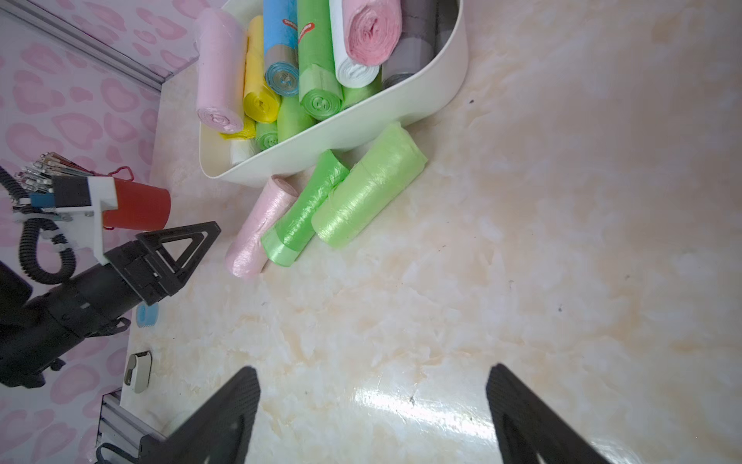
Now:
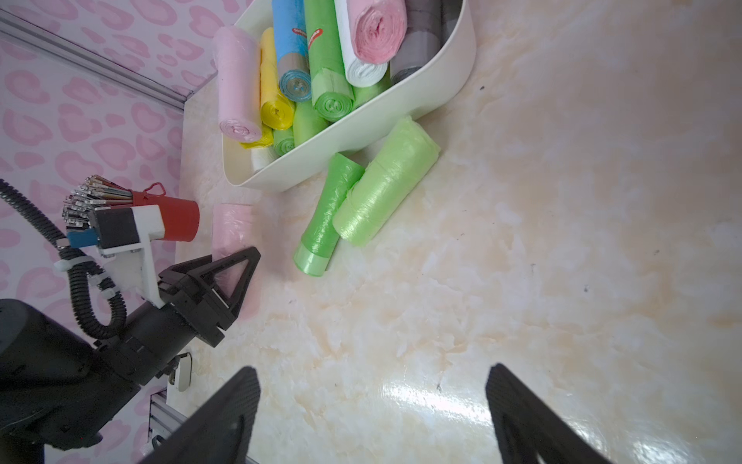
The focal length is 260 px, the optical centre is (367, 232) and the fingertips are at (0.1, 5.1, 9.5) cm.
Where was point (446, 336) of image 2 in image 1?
[423, 348]
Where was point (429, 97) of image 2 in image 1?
[419, 105]
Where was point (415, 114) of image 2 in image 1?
[404, 121]
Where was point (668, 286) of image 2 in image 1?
[636, 310]
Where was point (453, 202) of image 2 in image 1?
[436, 212]
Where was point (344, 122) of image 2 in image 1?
[332, 121]
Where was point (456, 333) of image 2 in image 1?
[432, 345]
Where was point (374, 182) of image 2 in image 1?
[358, 185]
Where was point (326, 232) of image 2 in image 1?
[301, 227]
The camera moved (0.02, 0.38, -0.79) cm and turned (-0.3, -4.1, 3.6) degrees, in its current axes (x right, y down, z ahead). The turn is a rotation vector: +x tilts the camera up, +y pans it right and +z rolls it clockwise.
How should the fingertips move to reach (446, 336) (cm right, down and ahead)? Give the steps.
Same point in image 1: (423, 348)
Lens distortion: small
With the camera's turn undone = (423, 348) rotated by (0.3, 4.1, -3.6) degrees = (450, 344)
Parallax in y = 344 − 336 = 8 px, too small to triangulate
Depth ≈ 26.6 cm
Right of the camera ≈ 8.2 cm
Down from the camera ≈ 9.9 cm
From the fingertips = (right, down, depth) − fingertips = (8.2, 9.9, 26.6) − (0.1, 5.1, 9.5) = (8.1, 4.8, 17.1) cm
Between the fingers? no
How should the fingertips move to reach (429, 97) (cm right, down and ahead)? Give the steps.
Same point in image 1: (419, 105)
Lens distortion: small
With the camera's turn undone = (419, 105) rotated by (0.3, 4.1, -3.6) degrees = (430, 98)
Parallax in x = 430 − 429 = 1 px, too small to triangulate
Depth ≈ 25.6 cm
Right of the camera ≈ 6.2 cm
Down from the camera ≈ -12.4 cm
From the fingertips = (right, down, depth) − fingertips = (6.2, -12.4, 25.6) − (0.1, 5.1, 9.5) = (6.1, -17.5, 16.1) cm
Between the fingers? no
